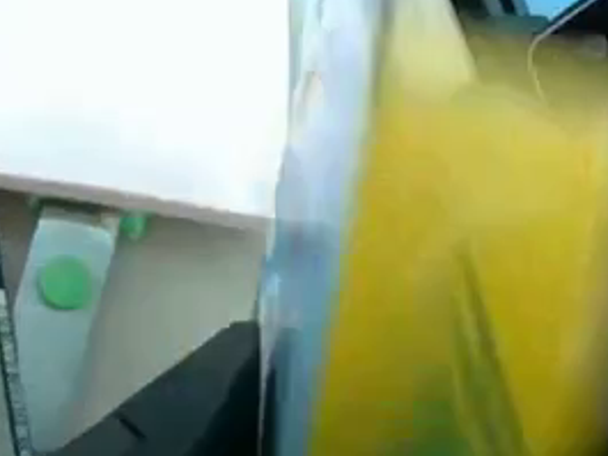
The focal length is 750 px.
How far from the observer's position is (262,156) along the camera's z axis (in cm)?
16.9

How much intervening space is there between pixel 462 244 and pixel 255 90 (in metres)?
0.114

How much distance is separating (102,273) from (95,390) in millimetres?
24

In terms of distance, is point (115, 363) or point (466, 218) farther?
point (115, 363)

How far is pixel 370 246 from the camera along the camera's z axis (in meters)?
0.068

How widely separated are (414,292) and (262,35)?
123mm

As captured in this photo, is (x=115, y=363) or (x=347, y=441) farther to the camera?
(x=115, y=363)

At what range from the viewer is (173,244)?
0.544ft

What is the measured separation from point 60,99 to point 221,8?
0.046 meters

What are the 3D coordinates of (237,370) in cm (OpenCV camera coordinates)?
(-0.8, 1.7, 8.8)

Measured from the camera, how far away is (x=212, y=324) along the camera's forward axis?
164mm

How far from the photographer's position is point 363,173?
2.63 inches

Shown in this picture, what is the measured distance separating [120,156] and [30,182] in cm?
1.8

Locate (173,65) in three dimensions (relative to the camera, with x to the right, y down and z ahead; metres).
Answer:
(-0.028, -0.035, 0.162)

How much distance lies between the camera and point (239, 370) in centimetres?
8.8

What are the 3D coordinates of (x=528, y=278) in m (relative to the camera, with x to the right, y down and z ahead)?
(0.020, 0.005, 0.066)

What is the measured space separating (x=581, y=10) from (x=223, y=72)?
10.6 cm

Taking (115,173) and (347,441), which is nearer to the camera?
(347,441)

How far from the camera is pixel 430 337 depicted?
6.8 centimetres

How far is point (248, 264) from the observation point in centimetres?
17.3

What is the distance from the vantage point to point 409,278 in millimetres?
68
